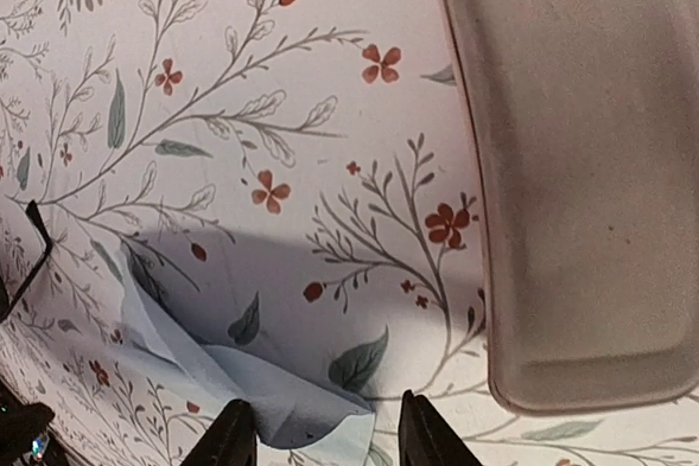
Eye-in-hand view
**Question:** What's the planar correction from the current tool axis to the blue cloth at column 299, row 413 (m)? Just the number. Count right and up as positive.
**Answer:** (-0.009, -0.038)

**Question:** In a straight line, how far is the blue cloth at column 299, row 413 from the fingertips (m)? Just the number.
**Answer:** 0.049

